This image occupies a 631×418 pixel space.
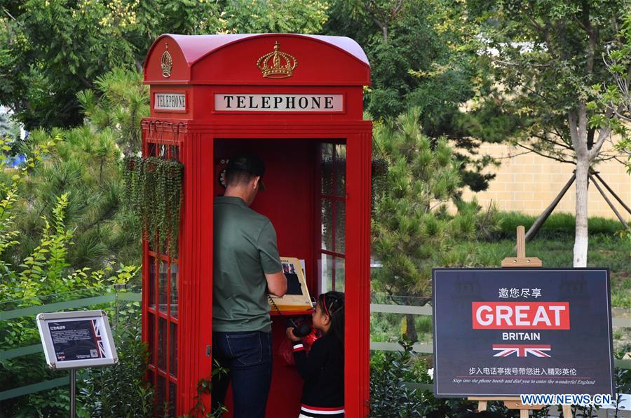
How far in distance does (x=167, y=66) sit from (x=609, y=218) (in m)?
39.7

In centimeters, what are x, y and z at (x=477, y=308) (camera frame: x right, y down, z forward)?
(93, 57, 1122)

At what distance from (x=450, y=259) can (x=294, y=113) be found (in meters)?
12.8

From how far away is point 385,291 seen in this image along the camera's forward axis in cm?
2423

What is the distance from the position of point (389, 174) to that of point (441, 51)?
762 inches

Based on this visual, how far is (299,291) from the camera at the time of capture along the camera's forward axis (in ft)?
42.5

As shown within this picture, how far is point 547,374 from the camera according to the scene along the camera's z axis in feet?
36.1

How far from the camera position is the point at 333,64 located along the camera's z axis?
11203mm

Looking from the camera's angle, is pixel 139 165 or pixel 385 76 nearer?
pixel 139 165

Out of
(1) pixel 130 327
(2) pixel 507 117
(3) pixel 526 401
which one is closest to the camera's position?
(3) pixel 526 401

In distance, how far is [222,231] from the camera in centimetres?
1106

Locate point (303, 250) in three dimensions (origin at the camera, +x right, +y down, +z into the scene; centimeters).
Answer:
(-9, 29, 1367)

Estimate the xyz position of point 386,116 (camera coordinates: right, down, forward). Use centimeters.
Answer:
(144, -188, 3950)

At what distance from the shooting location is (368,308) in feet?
37.4

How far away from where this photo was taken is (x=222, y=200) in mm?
11281

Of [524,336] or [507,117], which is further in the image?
[507,117]

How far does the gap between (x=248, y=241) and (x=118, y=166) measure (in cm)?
1030

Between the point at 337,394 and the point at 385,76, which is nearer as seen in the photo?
the point at 337,394

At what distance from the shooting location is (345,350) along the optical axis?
11.4m

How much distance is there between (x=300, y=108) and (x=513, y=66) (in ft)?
86.0

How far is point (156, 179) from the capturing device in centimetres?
1124

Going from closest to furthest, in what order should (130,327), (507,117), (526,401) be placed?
(526,401), (130,327), (507,117)

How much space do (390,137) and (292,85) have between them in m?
13.8
